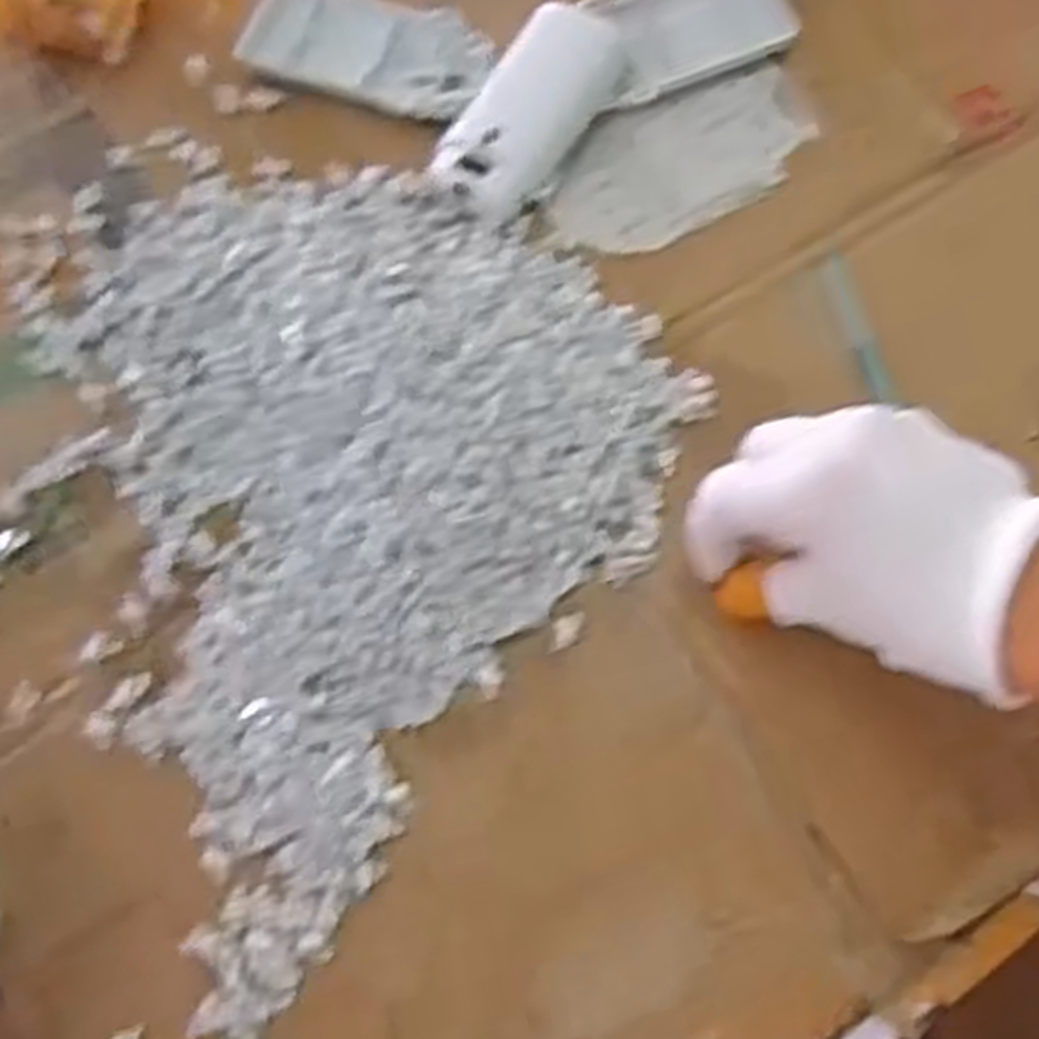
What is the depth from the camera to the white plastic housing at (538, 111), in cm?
54.6
